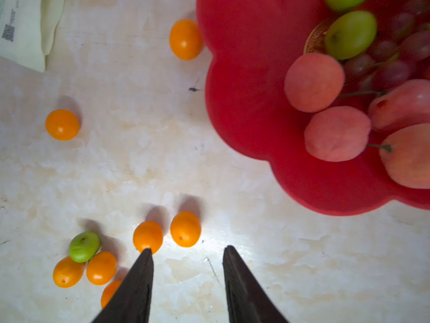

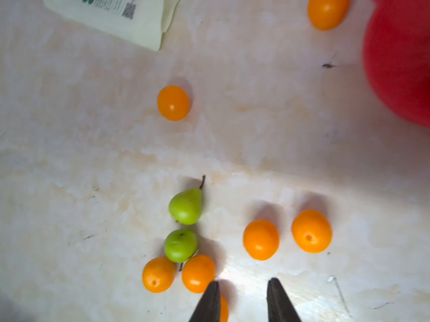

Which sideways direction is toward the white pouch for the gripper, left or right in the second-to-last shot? left
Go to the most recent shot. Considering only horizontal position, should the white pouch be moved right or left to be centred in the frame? right
